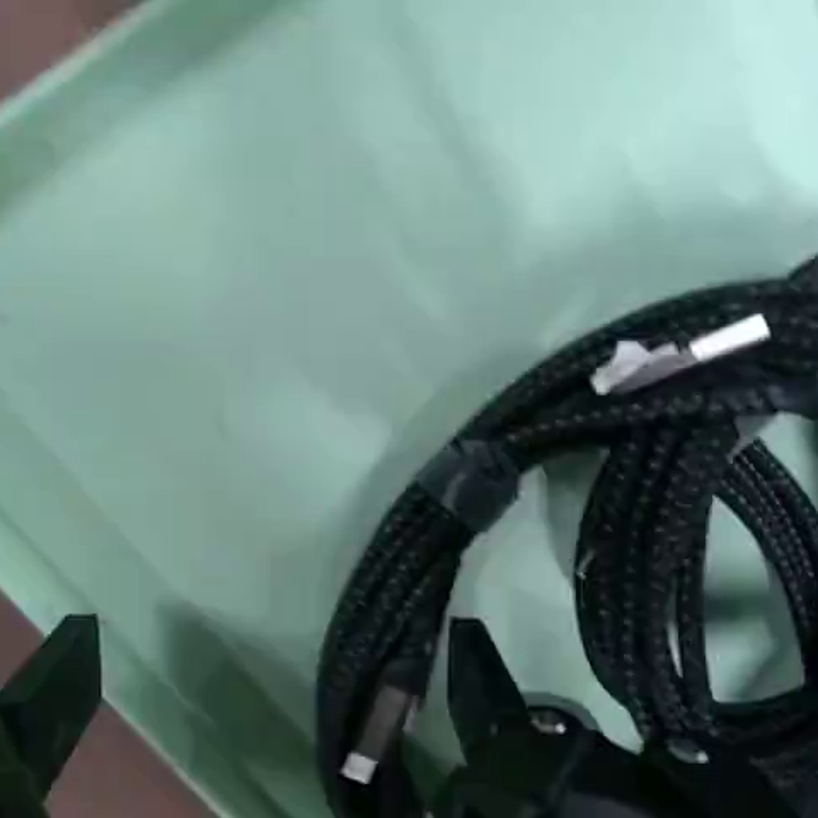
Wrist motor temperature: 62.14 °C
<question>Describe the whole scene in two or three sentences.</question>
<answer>A pale green tray or bin fills most of the view, and its left part is empty. Black braided cables, bundled into loops with dark ties and showing silver connector ends, lie towards the lower right. Dark gripper fingers reach in from the bottom, and a reddish-brown surface shows beyond the tray's edges.</answer>
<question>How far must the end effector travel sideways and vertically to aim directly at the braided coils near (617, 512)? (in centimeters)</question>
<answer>right: 7.9 cm, then up: 2.9 cm</answer>
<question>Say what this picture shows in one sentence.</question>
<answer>Coiled black braided cables with metal connectors lie in a pale green tray, with dark gripper fingers at the bottom edge.</answer>
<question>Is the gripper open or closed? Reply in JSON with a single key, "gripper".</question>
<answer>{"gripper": "open"}</answer>
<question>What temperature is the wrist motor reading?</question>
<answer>62.14 °C</answer>
